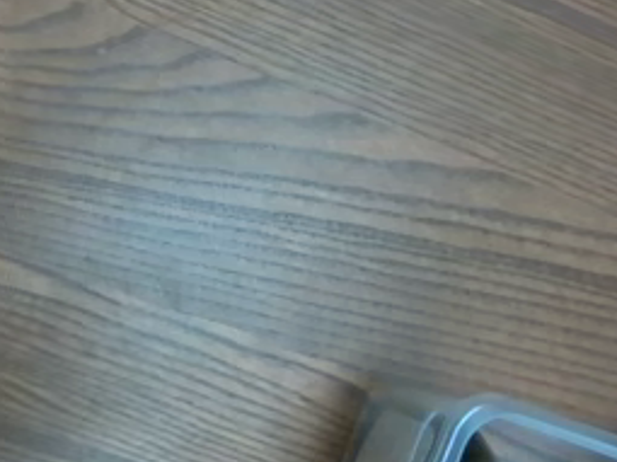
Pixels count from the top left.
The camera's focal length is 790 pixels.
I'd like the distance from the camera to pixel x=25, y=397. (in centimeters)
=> Somewhere near 33.6 centimeters.
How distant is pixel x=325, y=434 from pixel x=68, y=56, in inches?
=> 8.5 inches
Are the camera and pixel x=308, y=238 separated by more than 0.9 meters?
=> no
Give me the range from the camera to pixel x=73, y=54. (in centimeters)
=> The depth is 34.8 centimeters.
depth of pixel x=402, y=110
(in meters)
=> About 0.404 meters from the camera.
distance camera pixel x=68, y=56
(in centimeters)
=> About 34.7 centimeters from the camera.
